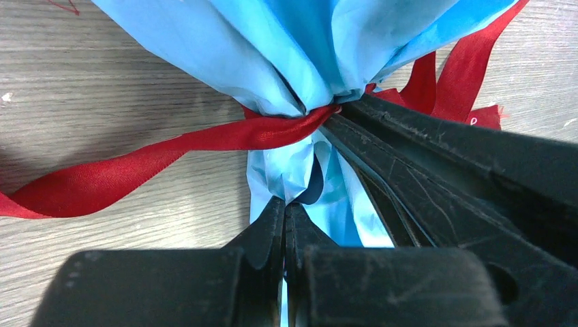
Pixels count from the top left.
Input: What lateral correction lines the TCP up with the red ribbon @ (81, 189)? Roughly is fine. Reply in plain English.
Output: The sideways correction needed to align the end effector with the red ribbon @ (81, 189) is 3 inches to the left.
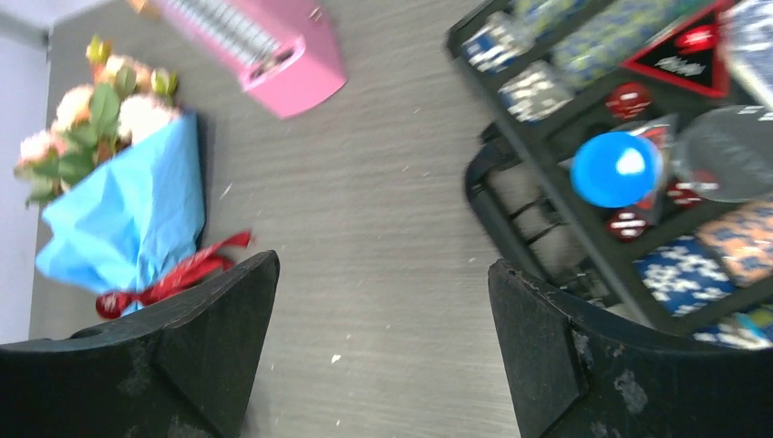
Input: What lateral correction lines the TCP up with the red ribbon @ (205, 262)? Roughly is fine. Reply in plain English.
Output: The sideways correction needed to align the end effector with the red ribbon @ (205, 262) is 8 inches to the left.
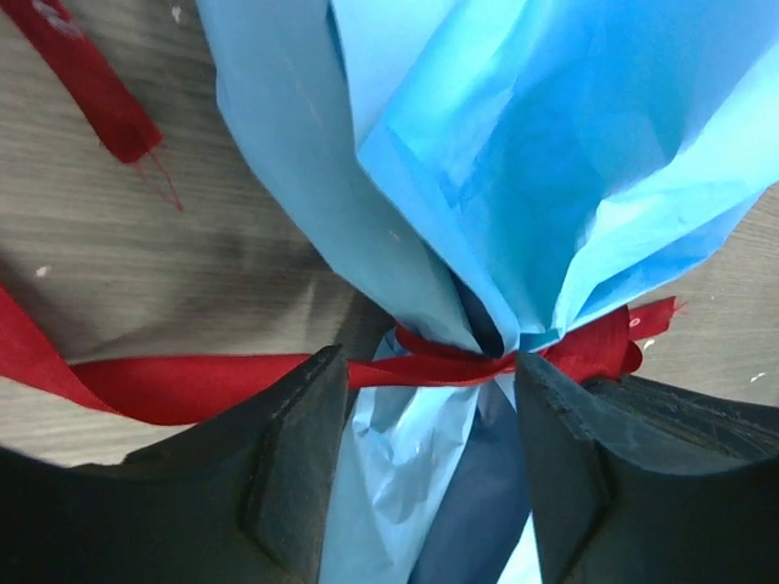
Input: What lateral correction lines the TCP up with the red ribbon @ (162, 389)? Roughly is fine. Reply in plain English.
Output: The sideways correction needed to align the end effector with the red ribbon @ (162, 389) is 3 inches to the left.
